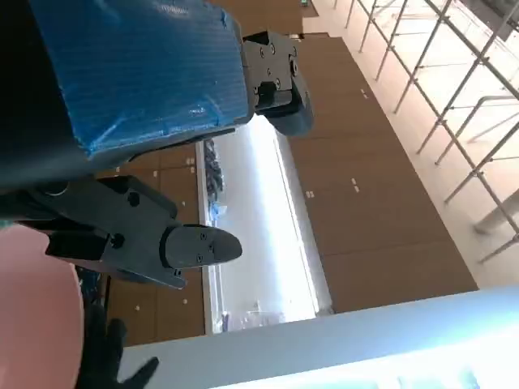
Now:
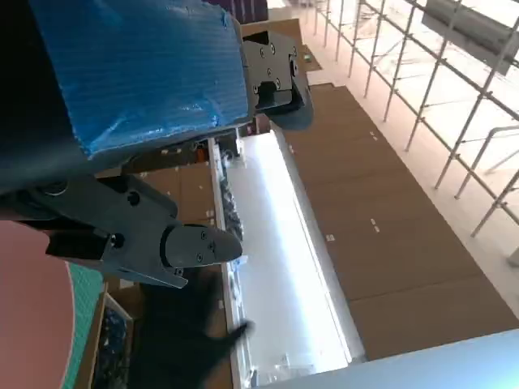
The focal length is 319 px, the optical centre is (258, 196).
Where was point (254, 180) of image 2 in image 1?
[238, 130]
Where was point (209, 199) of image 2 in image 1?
[190, 149]
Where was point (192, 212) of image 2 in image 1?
[172, 159]
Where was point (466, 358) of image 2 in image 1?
[424, 315]
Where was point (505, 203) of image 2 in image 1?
[482, 173]
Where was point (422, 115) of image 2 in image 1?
[416, 76]
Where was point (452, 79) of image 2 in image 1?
[451, 40]
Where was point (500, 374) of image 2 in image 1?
[452, 329]
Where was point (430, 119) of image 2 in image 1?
[422, 81]
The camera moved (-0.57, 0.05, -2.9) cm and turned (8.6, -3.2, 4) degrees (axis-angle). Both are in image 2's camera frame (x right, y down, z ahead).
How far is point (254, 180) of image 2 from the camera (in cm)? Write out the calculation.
In image 1: (238, 130)
Lens distortion: small
Without the rotation = (238, 130) rotated by (-8.6, 3.2, -4) degrees = (253, 180)
Shift in x = 253 - 254 = -1 px, too small to triangulate
Depth: about 297.4 cm
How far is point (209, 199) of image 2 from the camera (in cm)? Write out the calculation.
In image 1: (190, 149)
Lens distortion: small
Without the rotation = (190, 149) rotated by (-8.6, 3.2, -4) degrees = (208, 202)
Shift in y = 202 - 199 = 3 px, too small to triangulate
Depth: about 249.1 cm
